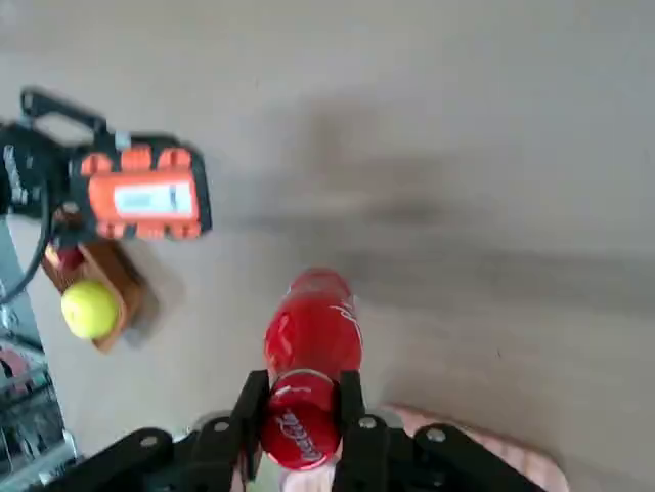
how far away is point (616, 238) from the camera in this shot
359 mm
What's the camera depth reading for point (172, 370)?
802 mm
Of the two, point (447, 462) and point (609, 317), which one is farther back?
point (609, 317)
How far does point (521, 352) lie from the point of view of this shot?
427 mm
